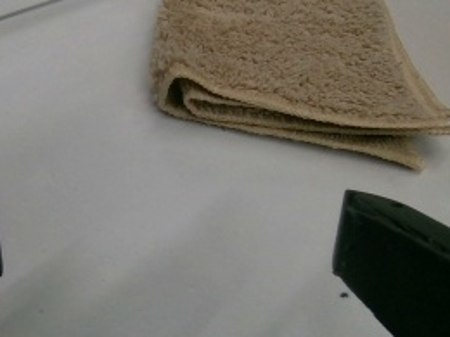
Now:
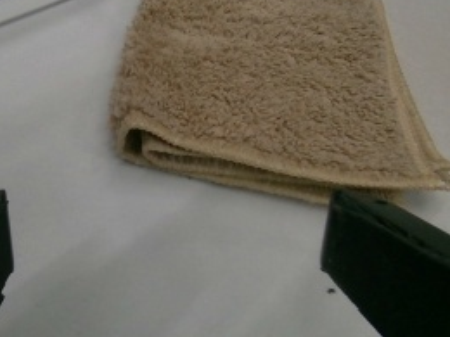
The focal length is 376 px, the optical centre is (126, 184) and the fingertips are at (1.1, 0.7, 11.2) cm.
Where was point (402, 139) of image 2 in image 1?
[410, 93]
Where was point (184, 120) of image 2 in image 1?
[219, 74]
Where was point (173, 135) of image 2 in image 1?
[213, 84]
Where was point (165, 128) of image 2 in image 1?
[205, 79]
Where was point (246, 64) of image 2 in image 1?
[268, 34]
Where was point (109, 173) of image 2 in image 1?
[151, 125]
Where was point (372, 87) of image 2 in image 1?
[379, 54]
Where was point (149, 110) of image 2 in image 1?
[190, 63]
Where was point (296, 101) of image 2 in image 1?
[315, 62]
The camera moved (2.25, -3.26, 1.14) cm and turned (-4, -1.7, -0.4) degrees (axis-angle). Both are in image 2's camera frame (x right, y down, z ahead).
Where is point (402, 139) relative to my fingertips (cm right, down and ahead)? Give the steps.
Same point in image 1: (410, 93)
Lens distortion: small
With the camera's turn undone = (410, 93) rotated by (4, 1.7, 0.4) degrees = (435, 64)
Parallax in y = 64 − 139 = -75 px
Pixels from centre = 64 − 184 = -120 px
Depth = (focal length × move down − pixels from centre × move ahead) / parallax = (376 × (-3.26) − (-120) × 1.14) / (-75) = (-1225.76 − (-136.8)) / (-75) = -1088.96 / (-75) = 14.5 cm
Right of the camera ≈ 10.8 cm
Down from the camera ≈ -1.8 cm
From the fingertips = (right, down, depth) − fingertips = (10.8, -1.8, 14.5) − (1.1, 0.7, 11.2) = (9.7, -2.5, 3.3) cm
Would closing now pinch that exact spot? no
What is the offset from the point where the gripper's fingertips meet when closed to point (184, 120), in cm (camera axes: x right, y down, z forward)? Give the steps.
Same point in image 1: (219, 74)
Lens distortion: small
With the camera's turn undone = (219, 74) rotated by (4, 1.7, 0.4) degrees = (234, 45)
Parallax in y = 45 − 120 = -75 px
Pixels from centre = 45 − 184 = -139 px
Depth = (focal length × move down − pixels from centre × move ahead) / parallax = (376 × (-3.26) − (-139) × 1.14) / (-75) = (-1225.76 − (-158.46)) / (-75) = -1067.3 / (-75) = 14.2 cm
Right of the camera = (x − centre x) × depth / focal length = (184 − 126) × 14.2 / 376 = 2.2 cm
Down from the camera = (y − centre y) × depth / focal length = (120 − 184) × 14.2 / 376 = -2.4 cm
From the fingertips = (right, down, depth) − fingertips = (2.2, -2.4, 14.2) − (1.1, 0.7, 11.2) = (1.1, -3.1, 3.0) cm
Would closing now pinch that exact spot? no
